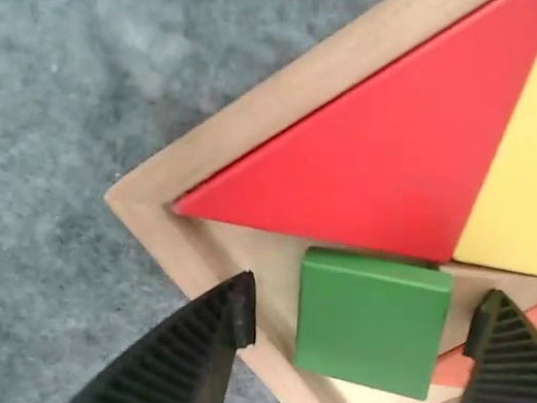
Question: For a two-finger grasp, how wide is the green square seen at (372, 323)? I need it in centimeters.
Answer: 4

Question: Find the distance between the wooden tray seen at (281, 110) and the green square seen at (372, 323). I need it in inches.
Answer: 2

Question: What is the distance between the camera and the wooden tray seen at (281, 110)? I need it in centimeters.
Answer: 10

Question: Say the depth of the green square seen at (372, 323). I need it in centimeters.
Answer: 12

